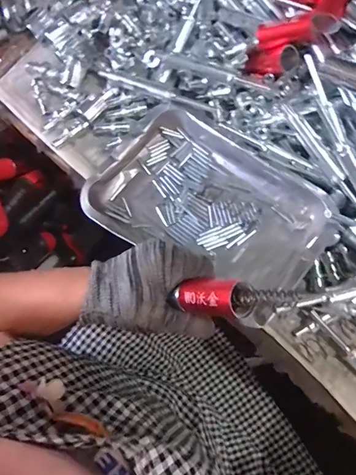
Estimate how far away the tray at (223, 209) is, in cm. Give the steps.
Opposite edges: (118, 156), (311, 267)
Actual size ≈ 25.6 cm
Size in the image = √((311 − 118)² + (267 − 156)²) = 223 px
Focal length ≈ 380 px
Depth = focal length × actual size / size in the image = 380 × 25.6 / 223 = 43.6 cm
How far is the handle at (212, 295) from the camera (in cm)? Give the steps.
Opposite edges: (171, 293), (255, 300)
Actual size ≈ 6.7 cm
Size in the image = √((255 − 171)² + (300 − 293)²) = 84 px
Depth = focal length × actual size / size in the image = 380 × 6.7 / 84 = 30.3 cm
